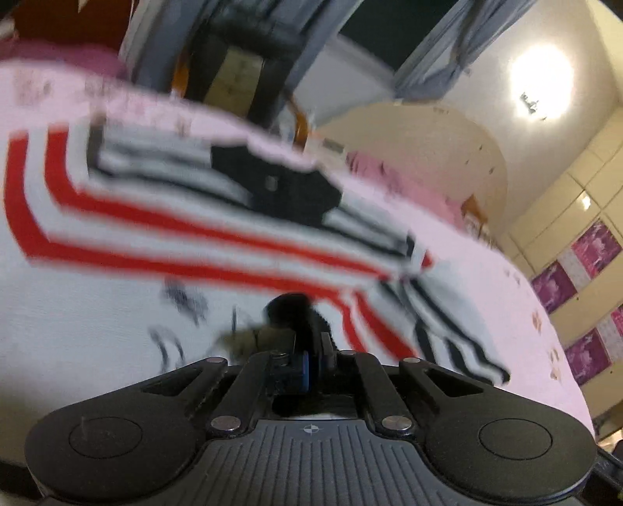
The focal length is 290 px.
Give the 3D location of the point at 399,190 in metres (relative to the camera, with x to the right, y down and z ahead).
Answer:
(0.496, -0.455, 1.581)

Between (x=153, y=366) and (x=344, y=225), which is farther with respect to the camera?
(x=344, y=225)

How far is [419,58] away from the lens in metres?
1.291

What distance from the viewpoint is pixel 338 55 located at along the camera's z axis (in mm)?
1235

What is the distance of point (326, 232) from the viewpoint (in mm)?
286

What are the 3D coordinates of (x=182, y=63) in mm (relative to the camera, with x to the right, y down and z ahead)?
(-471, -752, 782)

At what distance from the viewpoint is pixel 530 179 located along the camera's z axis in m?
2.014

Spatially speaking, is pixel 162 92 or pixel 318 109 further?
pixel 318 109

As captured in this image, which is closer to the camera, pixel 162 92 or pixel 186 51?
pixel 186 51

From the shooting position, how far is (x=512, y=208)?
2.281m

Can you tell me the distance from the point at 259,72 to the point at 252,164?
1.038 m

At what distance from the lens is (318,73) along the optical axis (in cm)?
129.4

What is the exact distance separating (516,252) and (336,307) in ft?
9.770

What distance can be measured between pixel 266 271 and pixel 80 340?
13.8 cm

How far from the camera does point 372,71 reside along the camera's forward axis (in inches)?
52.69

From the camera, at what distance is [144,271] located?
154 mm

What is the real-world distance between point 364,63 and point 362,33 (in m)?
0.183

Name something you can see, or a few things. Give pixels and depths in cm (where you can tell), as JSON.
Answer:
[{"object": "glowing wall lamp", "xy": [541, 86]}, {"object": "garment", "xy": [290, 311]}, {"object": "pale pink floral sheet", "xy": [518, 311], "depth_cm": 54.3}]
